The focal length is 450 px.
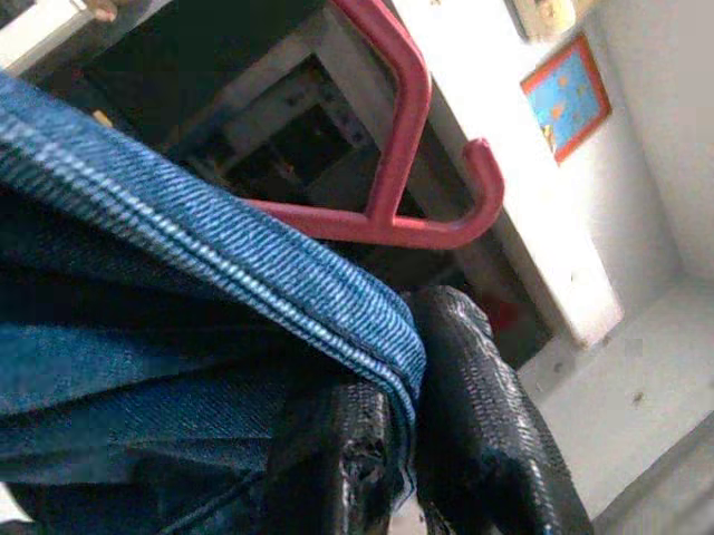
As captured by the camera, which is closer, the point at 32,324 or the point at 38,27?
the point at 32,324

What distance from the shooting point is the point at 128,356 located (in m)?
0.077

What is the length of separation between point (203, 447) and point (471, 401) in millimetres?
58

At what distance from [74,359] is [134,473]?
0.177ft

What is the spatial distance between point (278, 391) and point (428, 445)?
2.7cm

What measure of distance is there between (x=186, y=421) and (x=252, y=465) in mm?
20

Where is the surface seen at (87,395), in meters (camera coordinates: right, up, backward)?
(-0.047, -0.023, -0.079)

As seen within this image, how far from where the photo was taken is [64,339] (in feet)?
0.247

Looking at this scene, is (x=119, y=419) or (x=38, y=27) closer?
(x=119, y=419)

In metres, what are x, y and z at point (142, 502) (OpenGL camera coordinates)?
(-0.055, -0.062, -0.116)

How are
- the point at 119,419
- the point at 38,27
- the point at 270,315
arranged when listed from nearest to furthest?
the point at 270,315 < the point at 119,419 < the point at 38,27

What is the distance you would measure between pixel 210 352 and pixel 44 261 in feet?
0.096

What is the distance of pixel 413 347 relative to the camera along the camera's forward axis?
0.223 feet

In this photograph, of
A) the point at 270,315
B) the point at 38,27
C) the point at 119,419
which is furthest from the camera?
the point at 38,27

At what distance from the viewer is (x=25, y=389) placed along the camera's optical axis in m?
0.075

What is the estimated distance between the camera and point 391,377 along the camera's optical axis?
6.4 centimetres

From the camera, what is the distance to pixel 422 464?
0.065 metres

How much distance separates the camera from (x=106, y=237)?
6.8 cm

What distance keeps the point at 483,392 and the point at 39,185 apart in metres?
0.062

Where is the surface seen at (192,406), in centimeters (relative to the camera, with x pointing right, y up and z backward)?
(-3.0, -2.6, -8.1)

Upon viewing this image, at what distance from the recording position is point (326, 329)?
61mm

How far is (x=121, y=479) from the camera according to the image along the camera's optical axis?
114mm
